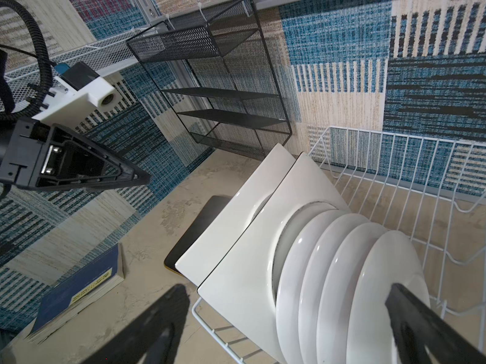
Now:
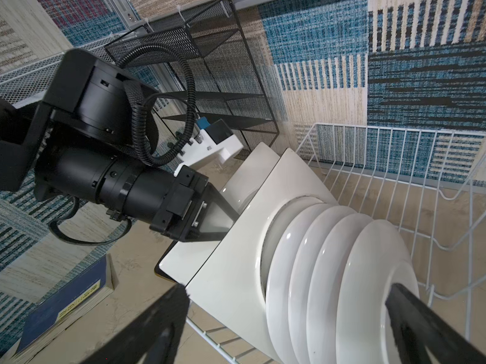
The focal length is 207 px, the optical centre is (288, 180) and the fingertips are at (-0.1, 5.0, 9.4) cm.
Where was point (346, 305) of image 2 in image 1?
[359, 315]
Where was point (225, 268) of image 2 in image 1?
[237, 269]
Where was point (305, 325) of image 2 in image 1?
[316, 331]
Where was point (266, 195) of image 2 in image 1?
[280, 198]
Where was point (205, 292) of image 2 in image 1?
[218, 293]
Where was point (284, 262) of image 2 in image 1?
[296, 268]
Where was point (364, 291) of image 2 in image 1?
[377, 303]
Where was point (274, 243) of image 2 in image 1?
[286, 248]
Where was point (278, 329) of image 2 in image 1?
[286, 332]
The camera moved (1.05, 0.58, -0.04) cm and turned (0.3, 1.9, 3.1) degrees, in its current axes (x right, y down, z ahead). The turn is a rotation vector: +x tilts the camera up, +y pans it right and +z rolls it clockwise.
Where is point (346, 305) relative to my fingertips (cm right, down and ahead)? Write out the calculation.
Match in image 1: (359, 315)
Lens distortion: small, but non-square pixels can throw off triangulation
Depth by eye ≈ 18.7 cm
Right of the camera ≈ 5.3 cm
Down from the camera ≈ 10.6 cm
From the fingertips = (right, down, depth) - fingertips = (5.3, 10.6, 18.7) - (-0.1, 5.0, 9.4) = (5.4, 5.6, 9.3) cm
Between the fingers? no
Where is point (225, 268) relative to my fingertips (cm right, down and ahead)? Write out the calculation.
Match in image 1: (237, 269)
Lens distortion: small, but non-square pixels can throw off triangulation
Depth by eye ≈ 21.4 cm
Right of the camera ≈ -6.5 cm
Down from the camera ≈ 8.5 cm
From the fingertips = (right, down, depth) - fingertips = (-6.5, 8.5, 21.4) - (-0.1, 5.0, 9.4) = (-6.4, 3.5, 12.0) cm
Between the fingers? no
